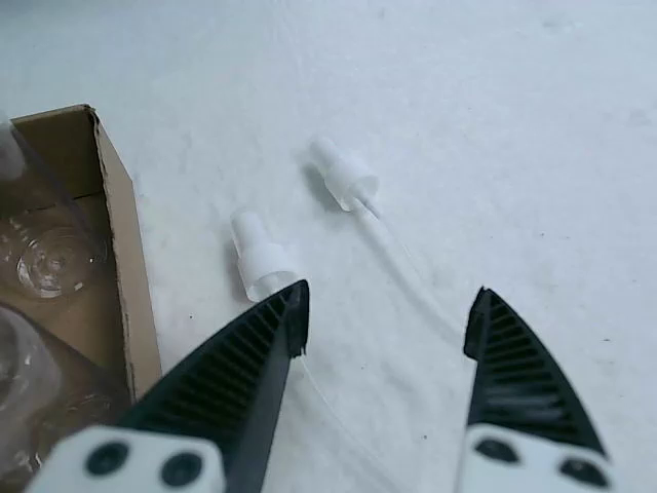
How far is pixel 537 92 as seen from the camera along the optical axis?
32.1 cm

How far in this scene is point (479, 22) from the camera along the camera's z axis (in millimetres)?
374

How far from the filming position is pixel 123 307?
164mm

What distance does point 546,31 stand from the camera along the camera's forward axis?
0.37 metres

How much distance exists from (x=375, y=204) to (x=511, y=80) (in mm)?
156

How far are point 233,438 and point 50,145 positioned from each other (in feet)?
0.58

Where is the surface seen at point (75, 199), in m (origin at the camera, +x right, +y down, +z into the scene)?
(-0.135, -0.024, 0.241)

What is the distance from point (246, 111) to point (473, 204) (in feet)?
0.51

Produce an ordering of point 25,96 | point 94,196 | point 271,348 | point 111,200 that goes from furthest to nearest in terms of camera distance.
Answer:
1. point 25,96
2. point 94,196
3. point 111,200
4. point 271,348

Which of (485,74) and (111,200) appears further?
(485,74)

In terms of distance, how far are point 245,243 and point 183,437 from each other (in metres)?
0.14

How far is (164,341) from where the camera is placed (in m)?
0.21

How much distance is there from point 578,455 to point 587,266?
0.19 metres

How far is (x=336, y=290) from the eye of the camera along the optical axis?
22.6 centimetres

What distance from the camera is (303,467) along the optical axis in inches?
7.10

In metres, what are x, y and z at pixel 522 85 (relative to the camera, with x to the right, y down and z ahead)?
(0.130, -0.113, 0.325)

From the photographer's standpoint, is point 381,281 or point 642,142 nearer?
point 381,281

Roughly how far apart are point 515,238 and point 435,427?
4.37 inches

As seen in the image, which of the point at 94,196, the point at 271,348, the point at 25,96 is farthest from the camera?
the point at 25,96

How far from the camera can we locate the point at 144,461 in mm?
72

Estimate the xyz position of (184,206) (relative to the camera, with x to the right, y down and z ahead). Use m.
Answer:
(-0.083, -0.022, 0.255)

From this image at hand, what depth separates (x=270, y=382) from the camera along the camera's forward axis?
0.351 feet
